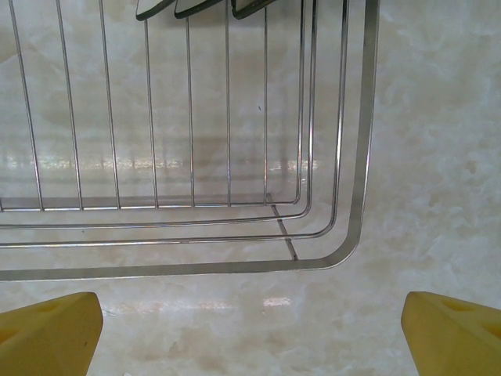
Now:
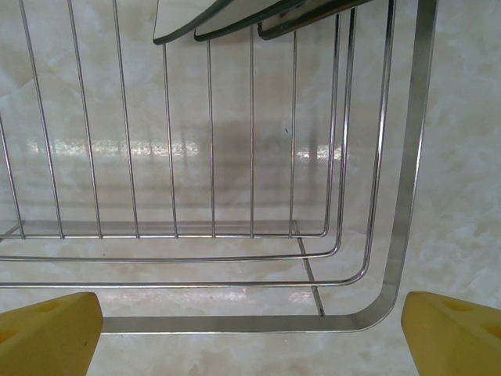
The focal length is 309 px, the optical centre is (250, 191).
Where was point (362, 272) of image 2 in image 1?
[330, 225]
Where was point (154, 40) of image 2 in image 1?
[137, 16]
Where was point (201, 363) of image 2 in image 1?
[181, 339]
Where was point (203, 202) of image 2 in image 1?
[182, 176]
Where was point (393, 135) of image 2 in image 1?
[355, 113]
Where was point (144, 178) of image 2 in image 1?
[126, 153]
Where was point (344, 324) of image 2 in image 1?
[315, 264]
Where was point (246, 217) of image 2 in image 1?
[224, 189]
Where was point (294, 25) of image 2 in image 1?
[265, 1]
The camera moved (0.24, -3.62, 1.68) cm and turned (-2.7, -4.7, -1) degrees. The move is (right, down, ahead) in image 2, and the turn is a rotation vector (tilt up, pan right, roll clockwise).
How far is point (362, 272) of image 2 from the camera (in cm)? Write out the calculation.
Same point in image 1: (330, 225)
Lens distortion: small
With the camera's turn undone = (330, 225) rotated by (2.7, 4.7, 1) degrees = (357, 213)
Parallax in y = 213 - 272 = -59 px
Pixels from centre = 213 - 191 = 22 px
Depth = (focal length × move down - pixels from centre × move ahead) / parallax = (309 × (-3.62) - 22 × 1.68) / (-59) = (-1118.58 - 36.96) / (-59) = -1155.54 / (-59) = 19.6 cm
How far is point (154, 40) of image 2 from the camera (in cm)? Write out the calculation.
Same point in image 1: (137, 16)
Lens distortion: small
With the camera's turn undone = (137, 16) rotated by (2.7, 4.7, 1) degrees = (165, -1)
Parallax in y = -1 - 40 = -41 px
Pixels from centre = -1 - 191 = -192 px
Depth = (focal length × move down - pixels from centre × move ahead) / parallax = (309 × (-3.62) - (-192) × 1.68) / (-41) = (-1118.58 - (-322.56)) / (-41) = -796.02 / (-41) = 19.4 cm
